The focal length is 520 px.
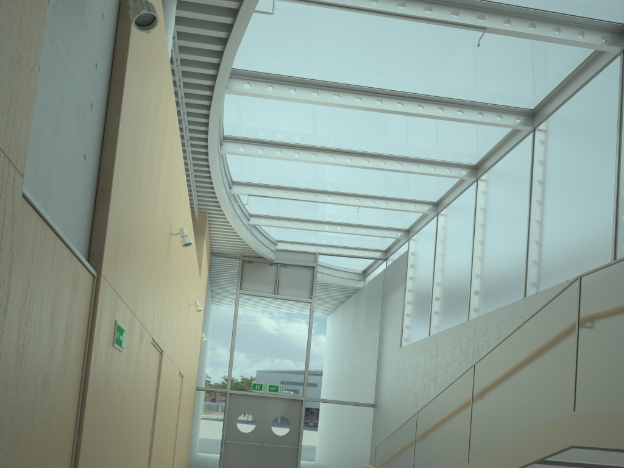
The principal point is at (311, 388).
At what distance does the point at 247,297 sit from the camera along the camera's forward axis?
13.5m

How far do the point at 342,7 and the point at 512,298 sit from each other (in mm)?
4392

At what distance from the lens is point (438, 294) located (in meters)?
10.4

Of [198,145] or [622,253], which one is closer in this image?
[622,253]

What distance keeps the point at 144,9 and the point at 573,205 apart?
5883 millimetres

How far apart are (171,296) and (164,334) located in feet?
1.69

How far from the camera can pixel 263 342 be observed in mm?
13527

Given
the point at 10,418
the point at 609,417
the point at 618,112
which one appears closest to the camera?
the point at 10,418

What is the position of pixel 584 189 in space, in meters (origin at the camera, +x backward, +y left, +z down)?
(-6.30, -3.32, -2.42)

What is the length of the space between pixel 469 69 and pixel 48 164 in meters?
6.39

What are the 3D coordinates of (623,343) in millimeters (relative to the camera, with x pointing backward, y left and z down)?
(-3332, -2002, -289)

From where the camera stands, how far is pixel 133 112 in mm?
2948

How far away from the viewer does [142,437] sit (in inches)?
190

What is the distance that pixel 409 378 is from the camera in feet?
37.6

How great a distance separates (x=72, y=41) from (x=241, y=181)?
8.47 meters

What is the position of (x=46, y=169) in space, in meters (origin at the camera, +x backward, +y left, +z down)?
(-1.94, 0.99, -0.82)

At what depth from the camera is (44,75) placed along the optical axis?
183 cm

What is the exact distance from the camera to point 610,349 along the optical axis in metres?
3.43

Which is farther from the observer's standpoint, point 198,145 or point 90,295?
point 198,145

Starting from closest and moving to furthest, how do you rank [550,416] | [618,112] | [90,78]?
1. [90,78]
2. [550,416]
3. [618,112]

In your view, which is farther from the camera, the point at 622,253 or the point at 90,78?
the point at 622,253

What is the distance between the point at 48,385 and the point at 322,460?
11.8 meters

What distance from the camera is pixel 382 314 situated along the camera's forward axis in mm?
14038
